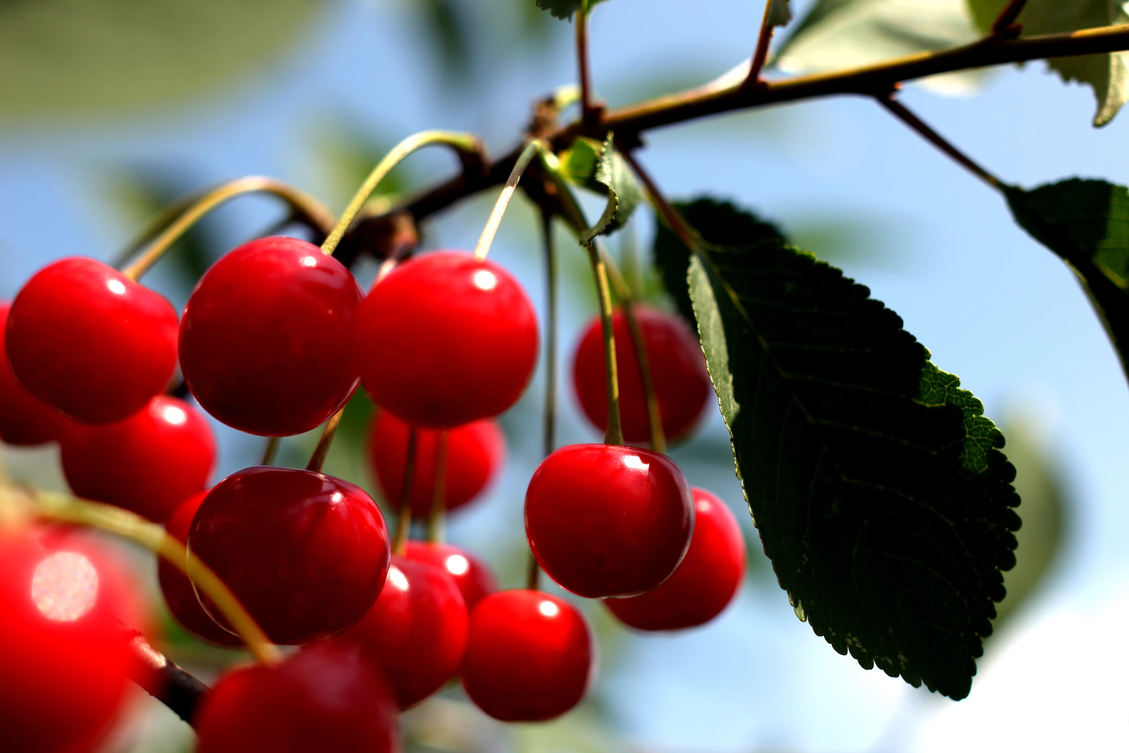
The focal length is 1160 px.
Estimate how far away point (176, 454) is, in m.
0.147
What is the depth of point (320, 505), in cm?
11.6
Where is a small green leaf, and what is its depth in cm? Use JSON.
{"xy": [858, 462], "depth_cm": 13.1}
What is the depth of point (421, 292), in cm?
11.6
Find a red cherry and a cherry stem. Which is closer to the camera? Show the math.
Red cherry: at (292, 550), depth ≈ 11.4 cm
Cherry stem: at (601, 295), depth ≈ 14.1 cm
Comparison: 11.4 < 14.1
Closer: red cherry
